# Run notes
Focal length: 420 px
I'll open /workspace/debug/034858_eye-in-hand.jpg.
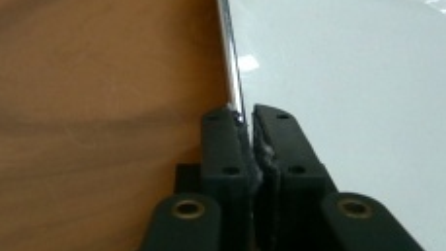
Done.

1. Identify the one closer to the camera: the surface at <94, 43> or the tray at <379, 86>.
the surface at <94, 43>
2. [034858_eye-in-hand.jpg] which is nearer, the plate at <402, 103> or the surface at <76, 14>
the surface at <76, 14>
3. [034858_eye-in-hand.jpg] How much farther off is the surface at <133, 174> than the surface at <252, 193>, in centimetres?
2.8 cm
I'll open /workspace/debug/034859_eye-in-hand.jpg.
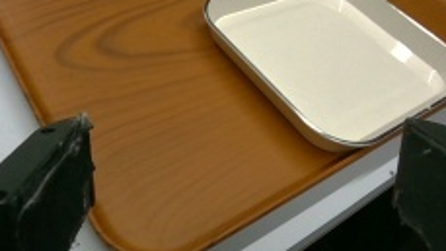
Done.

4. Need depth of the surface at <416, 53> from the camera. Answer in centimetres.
32.5 cm
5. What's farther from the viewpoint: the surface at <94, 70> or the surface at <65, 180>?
the surface at <94, 70>
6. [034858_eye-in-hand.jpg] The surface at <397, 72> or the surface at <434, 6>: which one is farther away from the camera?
the surface at <434, 6>
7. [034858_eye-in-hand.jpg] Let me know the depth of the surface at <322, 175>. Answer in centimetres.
7.4 cm
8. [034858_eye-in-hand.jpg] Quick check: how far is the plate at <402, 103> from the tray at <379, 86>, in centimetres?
1.1 cm
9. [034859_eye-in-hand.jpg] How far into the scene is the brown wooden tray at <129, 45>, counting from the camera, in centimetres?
27.5 cm
